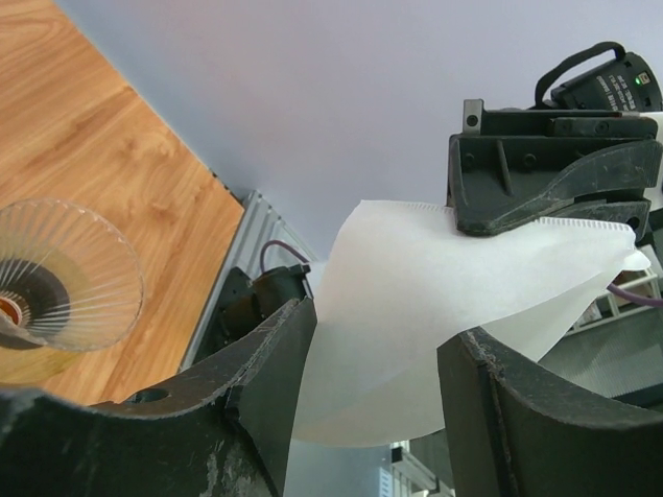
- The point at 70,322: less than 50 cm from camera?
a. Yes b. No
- a. Yes
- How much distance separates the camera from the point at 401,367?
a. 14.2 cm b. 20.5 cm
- a. 14.2 cm
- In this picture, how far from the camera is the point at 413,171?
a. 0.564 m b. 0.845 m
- b. 0.845 m
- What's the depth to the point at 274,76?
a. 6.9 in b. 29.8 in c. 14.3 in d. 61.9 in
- b. 29.8 in
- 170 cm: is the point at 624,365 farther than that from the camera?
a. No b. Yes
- b. Yes
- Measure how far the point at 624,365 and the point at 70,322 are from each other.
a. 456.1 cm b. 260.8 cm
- a. 456.1 cm
